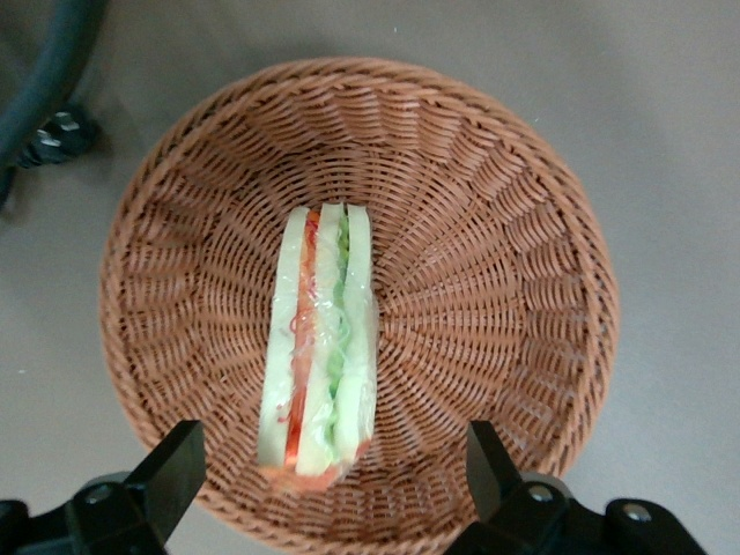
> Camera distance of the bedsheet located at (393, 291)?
I can't see the bedsheet here.
> Can you estimate how far point (708, 457) is from the round reddish-brown woven wicker basket located at (498, 231)?
Best guess: 210 mm.
> depth of point (126, 283)
266 mm, roughly.
